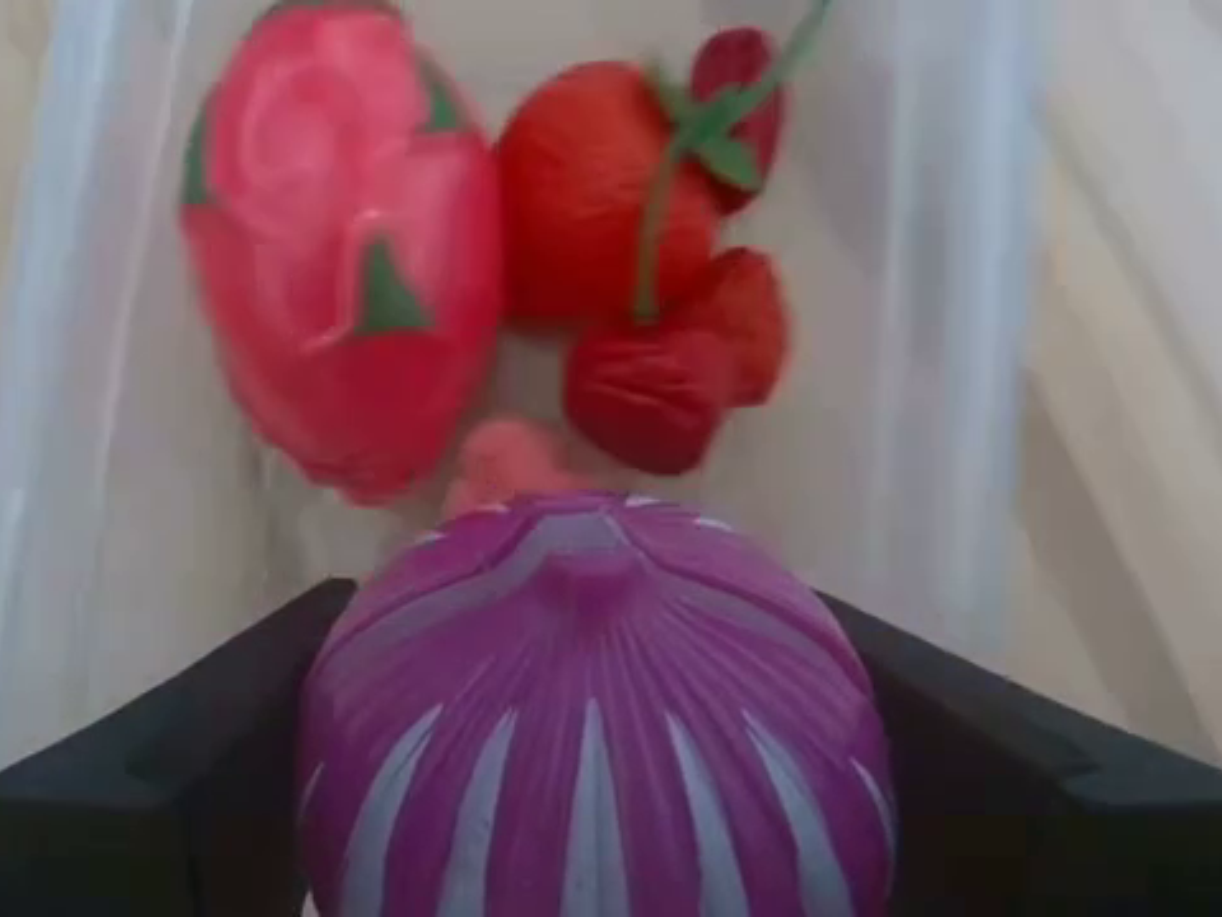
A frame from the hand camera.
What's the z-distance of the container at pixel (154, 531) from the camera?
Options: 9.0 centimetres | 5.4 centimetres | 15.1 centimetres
15.1 centimetres
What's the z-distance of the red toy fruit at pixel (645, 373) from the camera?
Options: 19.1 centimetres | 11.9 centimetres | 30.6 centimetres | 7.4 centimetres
11.9 centimetres
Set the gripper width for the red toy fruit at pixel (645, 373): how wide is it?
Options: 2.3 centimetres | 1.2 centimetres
2.3 centimetres
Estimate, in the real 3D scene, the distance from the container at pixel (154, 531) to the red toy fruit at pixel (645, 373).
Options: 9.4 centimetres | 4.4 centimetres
9.4 centimetres
